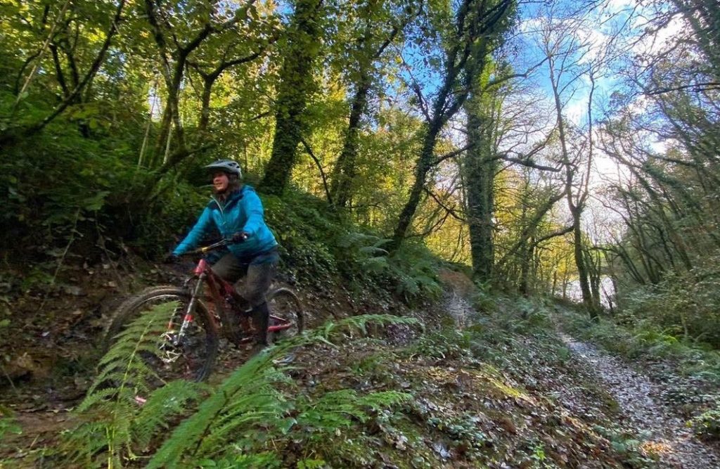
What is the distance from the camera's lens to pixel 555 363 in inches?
360

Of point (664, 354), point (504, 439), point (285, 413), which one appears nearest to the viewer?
point (285, 413)

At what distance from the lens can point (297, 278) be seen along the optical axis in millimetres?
8102

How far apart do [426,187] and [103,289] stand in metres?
10.0

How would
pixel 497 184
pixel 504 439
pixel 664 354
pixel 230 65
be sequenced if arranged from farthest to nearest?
pixel 497 184 > pixel 664 354 > pixel 230 65 > pixel 504 439

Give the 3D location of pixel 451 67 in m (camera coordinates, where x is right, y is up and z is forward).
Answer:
(2.67, 4.89, 12.21)

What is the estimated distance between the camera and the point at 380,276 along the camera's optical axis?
10.9 meters

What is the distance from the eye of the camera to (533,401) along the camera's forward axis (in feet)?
17.9

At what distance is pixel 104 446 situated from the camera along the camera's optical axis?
278 cm

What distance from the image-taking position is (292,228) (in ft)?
27.9

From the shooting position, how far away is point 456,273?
1780cm

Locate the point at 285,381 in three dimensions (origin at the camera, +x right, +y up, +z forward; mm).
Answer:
(-544, -1077, 3053)

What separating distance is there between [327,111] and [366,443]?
837cm

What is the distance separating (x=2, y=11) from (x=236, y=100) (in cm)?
297

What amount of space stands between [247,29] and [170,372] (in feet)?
13.6

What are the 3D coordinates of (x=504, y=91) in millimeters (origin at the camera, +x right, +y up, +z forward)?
(5421, 5382, 15625)

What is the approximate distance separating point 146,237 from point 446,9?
10.3 metres

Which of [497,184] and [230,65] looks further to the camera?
[497,184]

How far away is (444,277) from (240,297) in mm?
12706

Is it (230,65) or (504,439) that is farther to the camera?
(230,65)

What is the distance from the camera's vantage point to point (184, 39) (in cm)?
520

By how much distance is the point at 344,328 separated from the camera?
285 inches

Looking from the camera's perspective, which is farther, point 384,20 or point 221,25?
point 384,20
